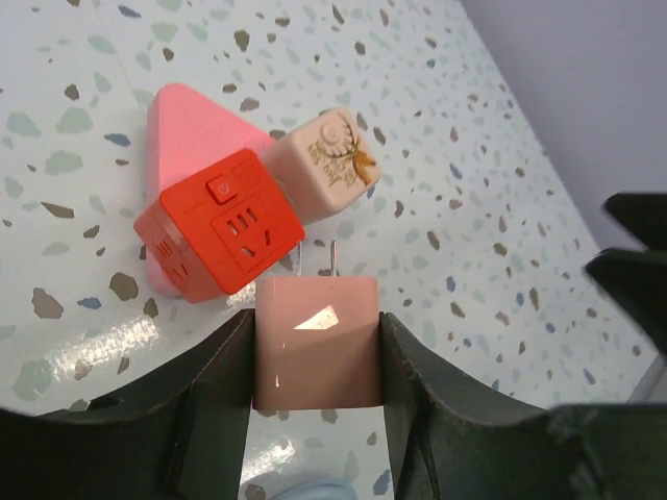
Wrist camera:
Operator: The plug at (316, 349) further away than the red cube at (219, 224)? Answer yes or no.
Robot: no
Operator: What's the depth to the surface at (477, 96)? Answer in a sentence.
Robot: I'd say 21 inches.
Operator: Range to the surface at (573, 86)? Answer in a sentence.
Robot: It's 22 inches away.
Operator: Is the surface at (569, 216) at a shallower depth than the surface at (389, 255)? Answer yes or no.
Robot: no
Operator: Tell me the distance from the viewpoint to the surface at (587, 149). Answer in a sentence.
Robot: The surface at (587, 149) sits about 22 inches away.
